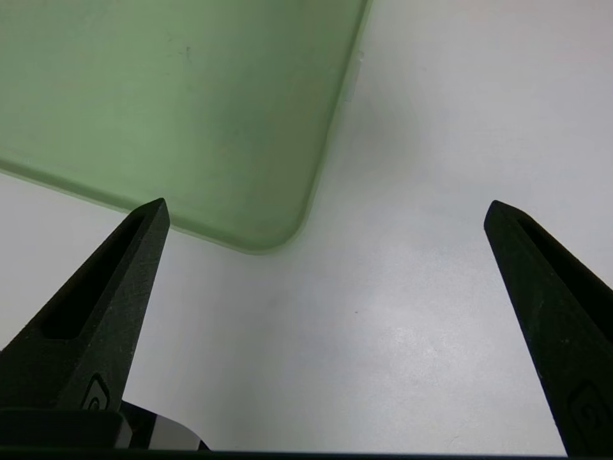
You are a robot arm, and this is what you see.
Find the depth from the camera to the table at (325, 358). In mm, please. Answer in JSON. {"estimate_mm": 280}
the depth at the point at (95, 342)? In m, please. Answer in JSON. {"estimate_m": 0.071}
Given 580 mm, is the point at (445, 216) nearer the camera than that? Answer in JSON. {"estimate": true}
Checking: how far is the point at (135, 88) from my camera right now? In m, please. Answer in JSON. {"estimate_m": 0.277}
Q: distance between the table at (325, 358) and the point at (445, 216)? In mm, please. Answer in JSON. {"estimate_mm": 121}
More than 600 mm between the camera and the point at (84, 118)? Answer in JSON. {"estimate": false}
